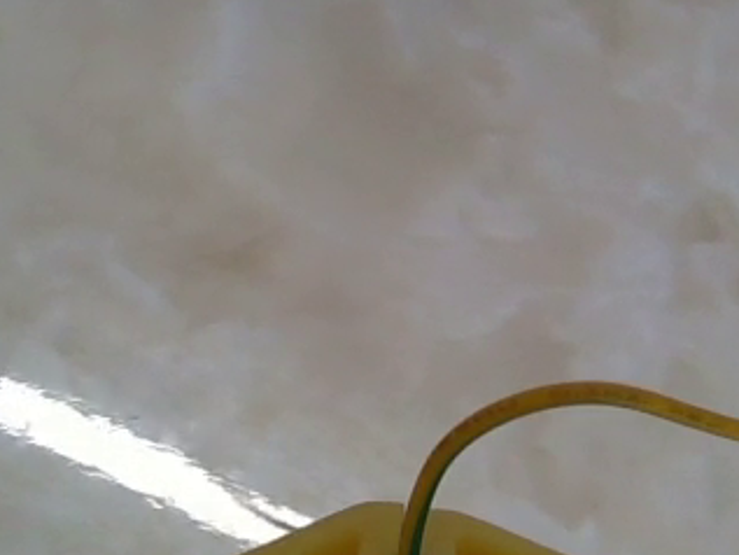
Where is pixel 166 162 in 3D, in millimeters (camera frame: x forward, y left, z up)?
(190, 42, 24)

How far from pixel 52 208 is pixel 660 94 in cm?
13.7

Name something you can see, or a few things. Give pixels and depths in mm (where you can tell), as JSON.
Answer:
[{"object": "yellow cable", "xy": [651, 404]}, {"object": "bench", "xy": [374, 3], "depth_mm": 188}]

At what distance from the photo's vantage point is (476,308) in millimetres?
215

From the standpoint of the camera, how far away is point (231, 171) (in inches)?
7.60

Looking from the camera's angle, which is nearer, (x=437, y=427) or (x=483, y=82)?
(x=483, y=82)

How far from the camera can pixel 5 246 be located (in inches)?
7.40

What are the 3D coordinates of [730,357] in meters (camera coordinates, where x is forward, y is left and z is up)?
(0.235, -0.094, -0.021)

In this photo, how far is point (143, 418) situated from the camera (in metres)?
0.206

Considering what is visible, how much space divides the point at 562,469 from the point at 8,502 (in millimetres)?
131

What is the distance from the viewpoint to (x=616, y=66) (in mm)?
204

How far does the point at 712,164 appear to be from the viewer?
0.217 m

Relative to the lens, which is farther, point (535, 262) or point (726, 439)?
point (726, 439)

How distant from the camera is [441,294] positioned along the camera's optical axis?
0.212 m

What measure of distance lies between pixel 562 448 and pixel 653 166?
7.4cm

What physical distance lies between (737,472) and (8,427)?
184 millimetres

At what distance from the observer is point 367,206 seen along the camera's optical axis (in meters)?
0.202

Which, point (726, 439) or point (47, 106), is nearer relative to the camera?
point (47, 106)
